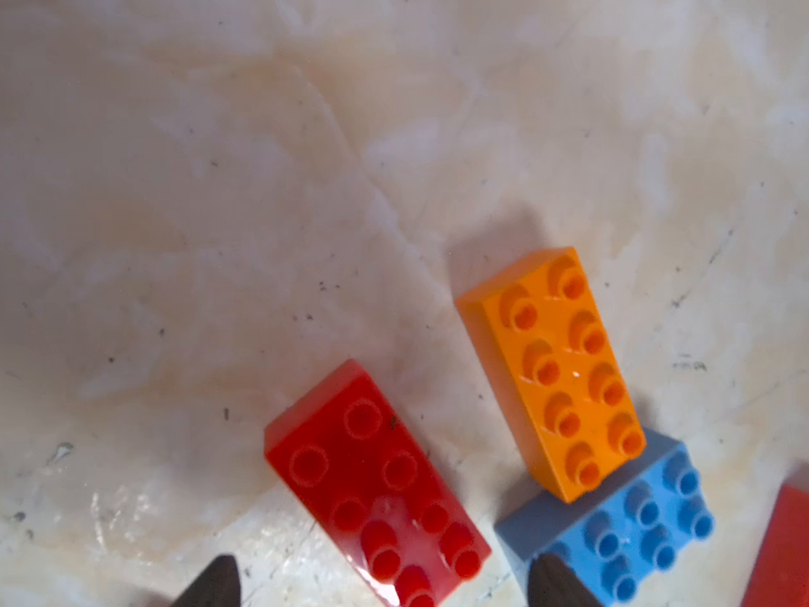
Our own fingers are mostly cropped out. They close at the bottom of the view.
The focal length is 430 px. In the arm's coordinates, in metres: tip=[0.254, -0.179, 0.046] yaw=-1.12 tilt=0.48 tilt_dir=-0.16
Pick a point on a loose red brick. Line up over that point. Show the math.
Loose red brick: pixel (376, 495)
Spot straight below the gripper: (364, 544)
Error right in the picture ≈ 0.005 m
Error up in the picture ≈ 0.010 m
Picture right, in the arm's axes = (cos(yaw), sin(yaw)) = (cos(-1.12), sin(-1.12)) = (0.436, -0.900)
Picture up, in the arm's axes = (-sin(yaw), cos(yaw)) = (0.900, 0.436)
Move = error right * picture right + error up * picture up = 0.005 * (0.436, -0.900) + 0.010 * (0.900, 0.436) = (0.011, 0.000) m
Goal = tip + move = (0.254, -0.179) + (0.011, 0.000) = (0.265, -0.179) m
Distance to move = sqrt(0.011^2 + 0.000^2) = 0.011 m
Lined up before the move (within 0.02 m)? 0.011 < 0.02, so yes
